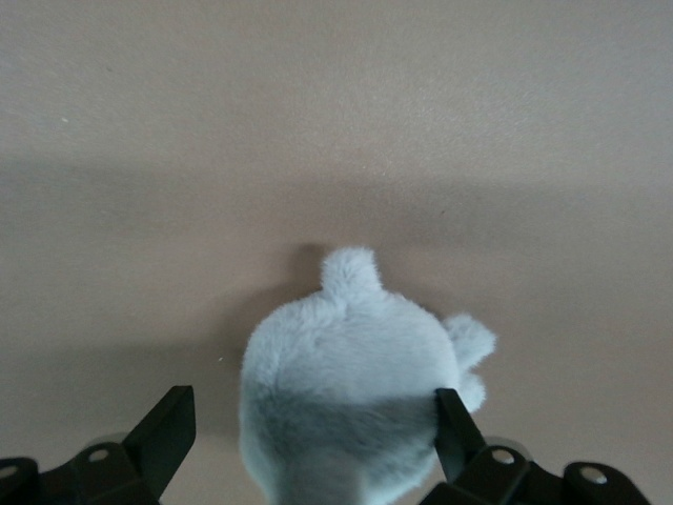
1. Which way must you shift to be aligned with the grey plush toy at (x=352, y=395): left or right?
right
